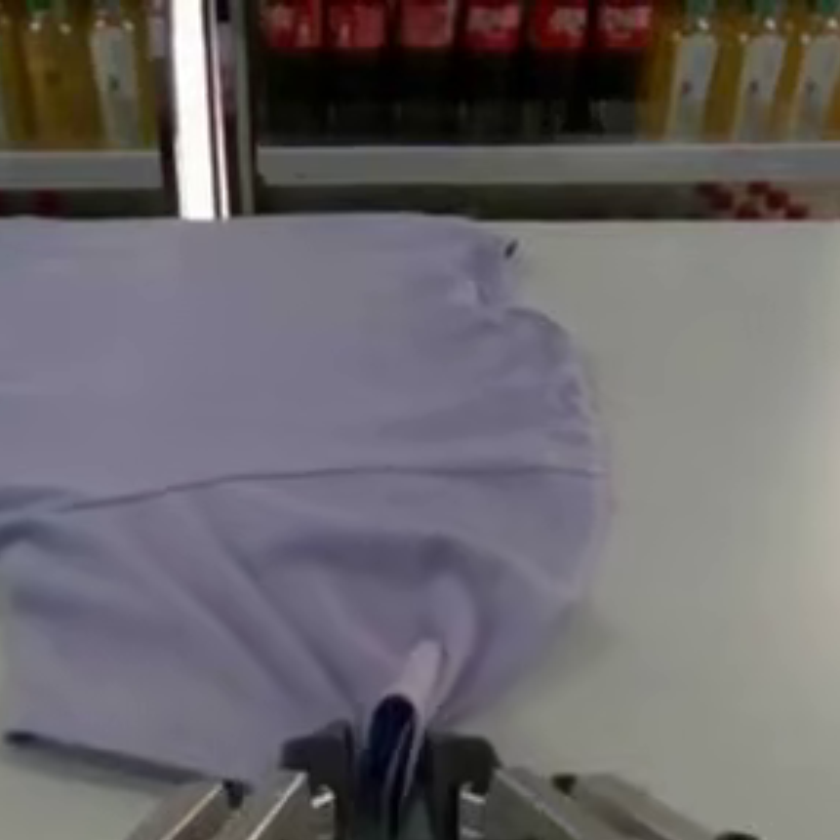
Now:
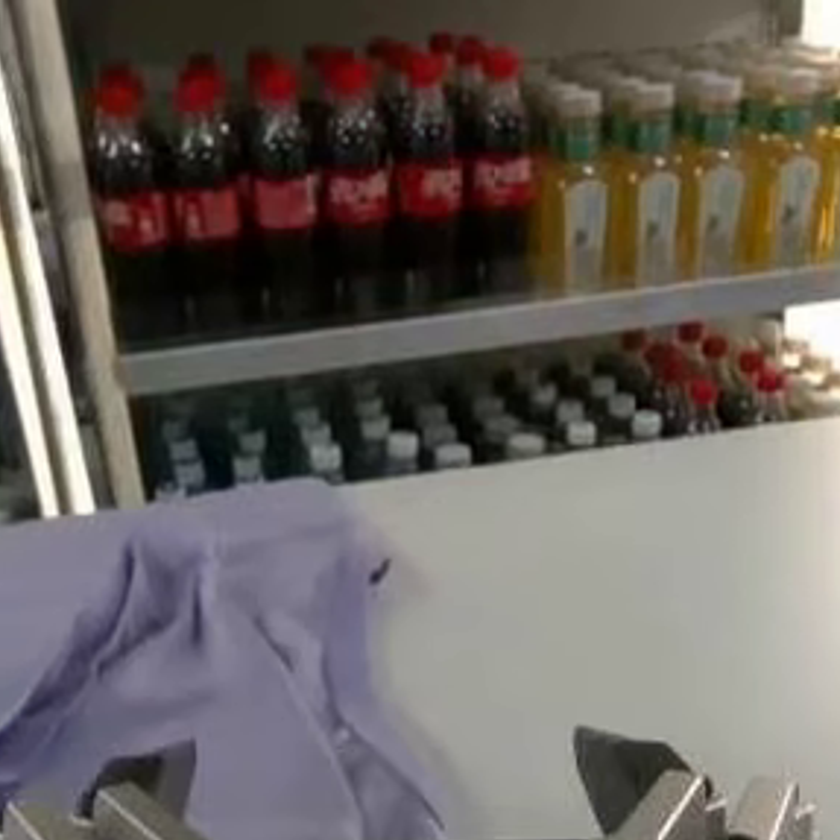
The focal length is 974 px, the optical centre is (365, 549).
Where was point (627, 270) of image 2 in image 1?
[725, 125]
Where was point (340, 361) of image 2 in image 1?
[457, 178]
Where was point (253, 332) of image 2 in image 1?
[382, 140]
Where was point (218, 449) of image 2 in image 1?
hidden
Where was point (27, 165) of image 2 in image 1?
out of view
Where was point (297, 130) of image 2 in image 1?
out of view
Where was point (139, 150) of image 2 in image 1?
out of view
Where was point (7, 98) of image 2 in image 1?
out of view
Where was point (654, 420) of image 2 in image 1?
hidden
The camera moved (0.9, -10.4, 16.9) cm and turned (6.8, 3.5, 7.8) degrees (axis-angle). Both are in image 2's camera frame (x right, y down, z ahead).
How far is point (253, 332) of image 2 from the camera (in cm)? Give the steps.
In image 1: (382, 140)
Lens distortion: small
Corrected for the turn = (382, 140) rotated by (-6.8, -3.5, -7.8) degrees = (277, 274)
Shift in y = 274 − 332 = -58 px
Pixels from centre = 274 − 549 = -275 px
Depth = (focal length × move down − pixels from centre × move ahead) / shift = (974 × (-10.4) − (-275) × 16.9) / (-58) = (-10129.6 − (-4647.5)) / (-58) = -5482.1 / (-58) = 94.5 cm
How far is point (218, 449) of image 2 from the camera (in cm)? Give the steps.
In image 1: hidden, so can't triangulate
Estimated depth ≈ 113.4 cm
